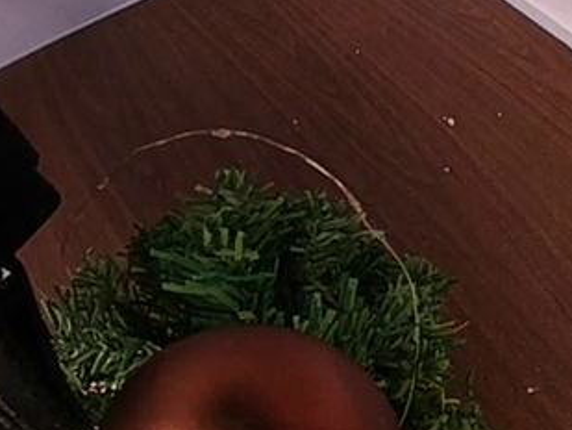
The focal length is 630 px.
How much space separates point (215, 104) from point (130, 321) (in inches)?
14.46

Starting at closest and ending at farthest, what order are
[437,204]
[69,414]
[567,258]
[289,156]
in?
[69,414]
[567,258]
[437,204]
[289,156]

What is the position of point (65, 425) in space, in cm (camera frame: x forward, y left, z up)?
(12.8, 4.7, -4.7)

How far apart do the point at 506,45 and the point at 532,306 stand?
291mm

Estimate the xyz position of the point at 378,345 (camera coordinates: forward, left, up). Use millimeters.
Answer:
(195, -29, -41)

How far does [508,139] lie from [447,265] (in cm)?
14.2

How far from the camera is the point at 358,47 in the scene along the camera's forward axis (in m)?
0.619

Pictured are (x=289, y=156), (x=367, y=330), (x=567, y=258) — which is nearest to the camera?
(x=367, y=330)

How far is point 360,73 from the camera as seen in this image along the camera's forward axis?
59.8cm

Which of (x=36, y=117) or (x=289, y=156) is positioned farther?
(x=36, y=117)

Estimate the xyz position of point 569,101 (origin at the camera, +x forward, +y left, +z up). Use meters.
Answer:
(0.555, -0.273, 0.102)

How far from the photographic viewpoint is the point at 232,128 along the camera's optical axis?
57.1 centimetres

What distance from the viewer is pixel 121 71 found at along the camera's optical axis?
0.631 m

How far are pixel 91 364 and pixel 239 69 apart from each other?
0.425 meters

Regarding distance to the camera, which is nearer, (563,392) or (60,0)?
(563,392)

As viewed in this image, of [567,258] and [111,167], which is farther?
[111,167]

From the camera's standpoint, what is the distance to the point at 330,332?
0.198m

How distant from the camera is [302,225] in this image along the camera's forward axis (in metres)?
0.231

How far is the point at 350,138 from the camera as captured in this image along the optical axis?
0.554 meters

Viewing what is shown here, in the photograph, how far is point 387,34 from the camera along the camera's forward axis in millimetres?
628

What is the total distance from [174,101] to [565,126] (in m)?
0.374

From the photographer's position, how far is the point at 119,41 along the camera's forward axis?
0.659 metres

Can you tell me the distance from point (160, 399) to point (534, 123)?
21.00 inches
